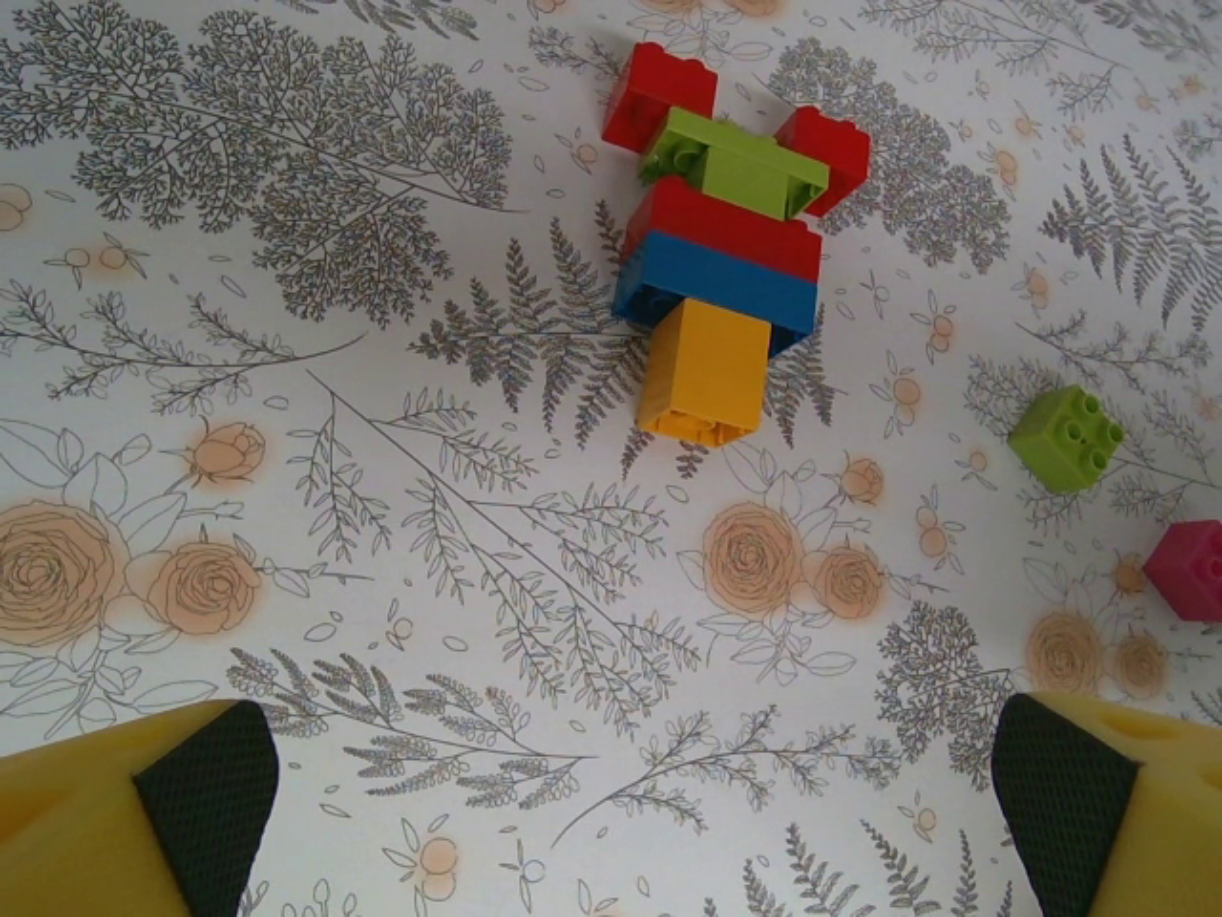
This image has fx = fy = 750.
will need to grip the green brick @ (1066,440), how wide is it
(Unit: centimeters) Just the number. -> 3.8
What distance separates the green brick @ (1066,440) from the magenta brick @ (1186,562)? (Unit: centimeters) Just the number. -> 8.1
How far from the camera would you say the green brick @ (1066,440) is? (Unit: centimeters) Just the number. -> 29.3
